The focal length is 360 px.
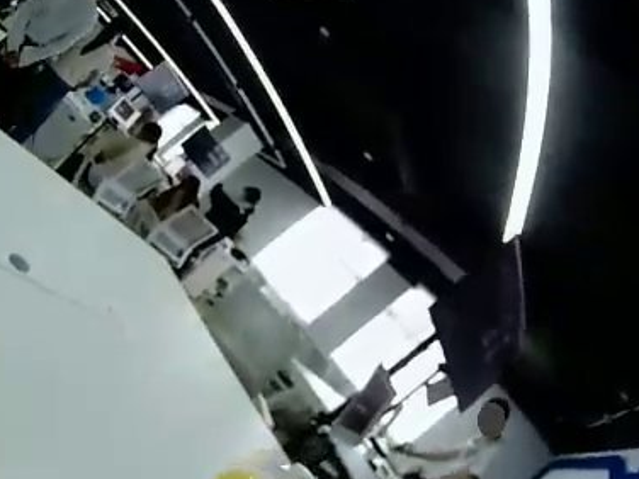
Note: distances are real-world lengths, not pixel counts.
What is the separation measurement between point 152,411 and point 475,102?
2.724 meters

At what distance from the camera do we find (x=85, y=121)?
2427 mm

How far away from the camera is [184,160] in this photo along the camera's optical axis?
359.0cm

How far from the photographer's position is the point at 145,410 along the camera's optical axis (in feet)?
1.405

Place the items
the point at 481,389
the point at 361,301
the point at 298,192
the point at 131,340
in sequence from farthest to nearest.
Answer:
the point at 298,192 → the point at 361,301 → the point at 481,389 → the point at 131,340

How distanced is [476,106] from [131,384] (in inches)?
107.19

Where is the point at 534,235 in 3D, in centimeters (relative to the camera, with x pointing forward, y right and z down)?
(265.0, 179.8, -15.9)

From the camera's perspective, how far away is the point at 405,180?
4.068 metres

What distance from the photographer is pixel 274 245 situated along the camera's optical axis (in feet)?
19.751

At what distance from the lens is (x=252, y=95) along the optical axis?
5.456m

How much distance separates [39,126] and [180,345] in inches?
95.42

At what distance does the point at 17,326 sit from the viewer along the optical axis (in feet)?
1.010

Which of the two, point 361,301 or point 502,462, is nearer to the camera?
point 502,462

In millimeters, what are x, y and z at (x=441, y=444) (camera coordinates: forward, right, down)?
(3580, 1531, 2289)

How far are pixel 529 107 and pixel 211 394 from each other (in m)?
1.850

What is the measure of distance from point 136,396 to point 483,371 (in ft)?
3.555

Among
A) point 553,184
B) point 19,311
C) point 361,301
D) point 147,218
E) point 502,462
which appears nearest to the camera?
point 19,311

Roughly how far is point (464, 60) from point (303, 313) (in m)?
4.117

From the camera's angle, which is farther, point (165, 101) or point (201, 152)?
point (201, 152)

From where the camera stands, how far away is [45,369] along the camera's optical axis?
30.2cm

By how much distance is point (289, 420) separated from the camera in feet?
7.165

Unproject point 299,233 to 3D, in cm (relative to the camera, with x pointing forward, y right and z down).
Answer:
(605.3, -32.2, -9.9)

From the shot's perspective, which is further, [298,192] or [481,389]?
[298,192]
